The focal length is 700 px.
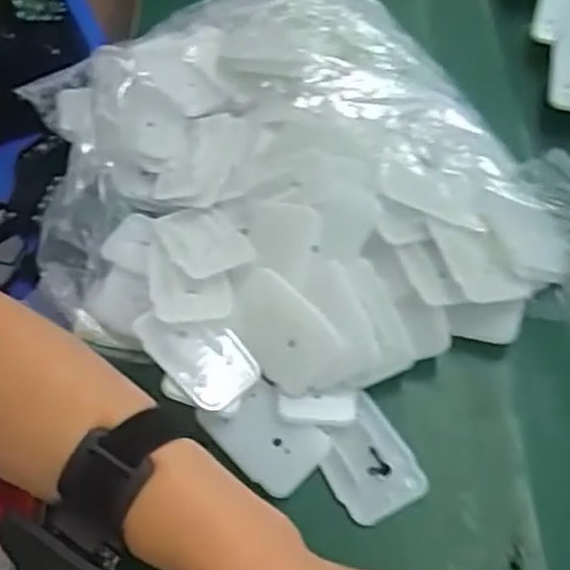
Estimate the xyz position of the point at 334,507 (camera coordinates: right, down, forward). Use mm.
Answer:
(25, 112, 353)

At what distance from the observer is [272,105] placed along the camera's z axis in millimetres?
452

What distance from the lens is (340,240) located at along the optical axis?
0.413m

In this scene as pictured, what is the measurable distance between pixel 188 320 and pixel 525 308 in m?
0.190

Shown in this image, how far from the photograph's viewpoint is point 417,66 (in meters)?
0.466

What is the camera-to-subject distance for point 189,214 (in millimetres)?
439

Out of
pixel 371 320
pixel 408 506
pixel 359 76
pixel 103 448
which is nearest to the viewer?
pixel 103 448

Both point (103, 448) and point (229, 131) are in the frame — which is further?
point (229, 131)

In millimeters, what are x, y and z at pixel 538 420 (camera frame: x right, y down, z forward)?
(135, 72, 377)

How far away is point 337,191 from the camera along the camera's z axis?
0.419 metres

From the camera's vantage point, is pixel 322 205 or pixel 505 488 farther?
pixel 322 205

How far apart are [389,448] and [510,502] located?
0.064m

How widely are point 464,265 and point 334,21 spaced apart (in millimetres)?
200

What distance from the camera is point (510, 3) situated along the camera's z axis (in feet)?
1.924

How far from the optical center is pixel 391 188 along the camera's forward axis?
417 mm

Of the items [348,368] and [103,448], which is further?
[348,368]

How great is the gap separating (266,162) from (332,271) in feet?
0.292

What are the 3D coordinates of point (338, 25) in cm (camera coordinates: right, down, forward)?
(3.6, -17.6, 47.3)

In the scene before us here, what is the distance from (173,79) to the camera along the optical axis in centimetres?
46.2

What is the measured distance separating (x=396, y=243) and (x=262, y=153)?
0.106 metres

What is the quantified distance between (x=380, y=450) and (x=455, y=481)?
41 mm

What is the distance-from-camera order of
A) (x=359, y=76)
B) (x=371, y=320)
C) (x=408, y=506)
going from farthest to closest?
(x=359, y=76) → (x=371, y=320) → (x=408, y=506)

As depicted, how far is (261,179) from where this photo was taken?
1.435ft
